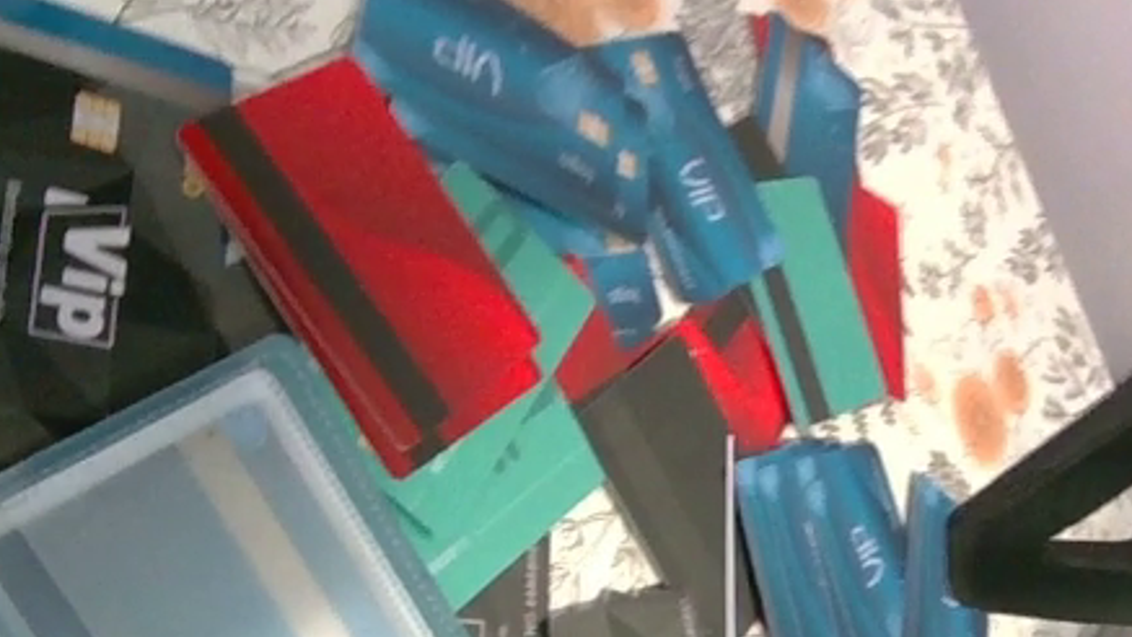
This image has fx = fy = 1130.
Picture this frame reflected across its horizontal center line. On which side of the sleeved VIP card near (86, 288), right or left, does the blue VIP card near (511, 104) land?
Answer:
right
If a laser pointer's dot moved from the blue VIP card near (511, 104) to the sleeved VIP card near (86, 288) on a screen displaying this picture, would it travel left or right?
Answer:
left
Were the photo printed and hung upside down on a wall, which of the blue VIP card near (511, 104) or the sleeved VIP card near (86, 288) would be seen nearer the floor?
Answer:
the blue VIP card
